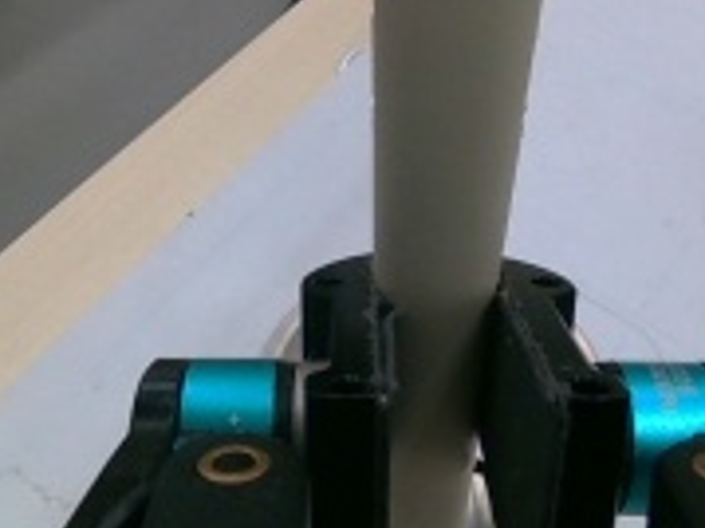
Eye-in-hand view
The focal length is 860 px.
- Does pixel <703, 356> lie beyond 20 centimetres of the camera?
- Yes.
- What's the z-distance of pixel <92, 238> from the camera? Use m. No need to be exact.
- 0.43 metres.
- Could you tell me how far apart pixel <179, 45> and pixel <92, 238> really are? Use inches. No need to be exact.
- 43 inches.
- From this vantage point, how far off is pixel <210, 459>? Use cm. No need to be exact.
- 7 centimetres.
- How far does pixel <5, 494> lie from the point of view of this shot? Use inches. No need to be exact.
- 14 inches.
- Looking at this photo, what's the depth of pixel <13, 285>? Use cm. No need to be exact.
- 41 centimetres.
